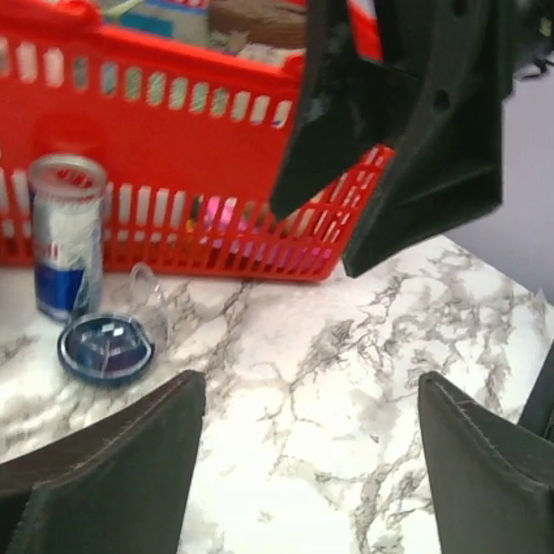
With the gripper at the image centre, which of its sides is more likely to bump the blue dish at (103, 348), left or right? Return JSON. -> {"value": "left"}
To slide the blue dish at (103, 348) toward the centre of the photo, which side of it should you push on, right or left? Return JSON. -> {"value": "left"}
